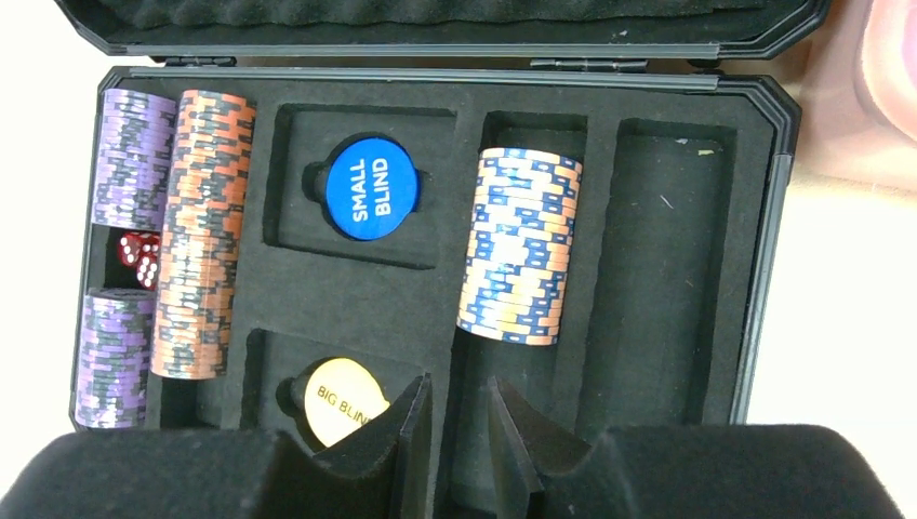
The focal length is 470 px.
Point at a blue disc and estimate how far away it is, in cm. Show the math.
Position in the image: (373, 184)
Edge pixels: (336, 223), (405, 153)
Span in the image = √((405 − 336)² + (223 − 153)²) = 98 px
Physical span ≈ 4.8 cm
Depth = focal length × physical span ÷ span in the image = 470 × 4.8 ÷ 98 = 23.0 cm
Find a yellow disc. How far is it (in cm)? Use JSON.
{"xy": [345, 400], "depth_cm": 22.8}
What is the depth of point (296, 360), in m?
0.230
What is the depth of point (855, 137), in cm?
13.9
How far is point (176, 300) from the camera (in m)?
0.216
